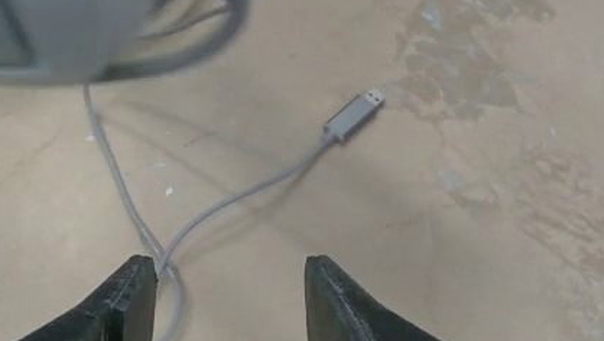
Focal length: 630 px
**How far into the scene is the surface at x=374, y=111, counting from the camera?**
44.3 cm

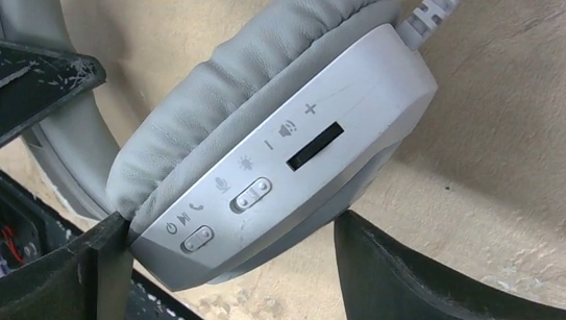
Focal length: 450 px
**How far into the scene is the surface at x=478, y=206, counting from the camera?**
16.5 cm

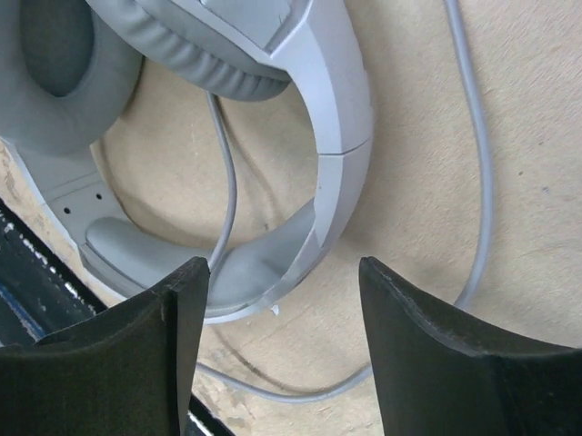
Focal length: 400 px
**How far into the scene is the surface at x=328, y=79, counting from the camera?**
12.4 cm

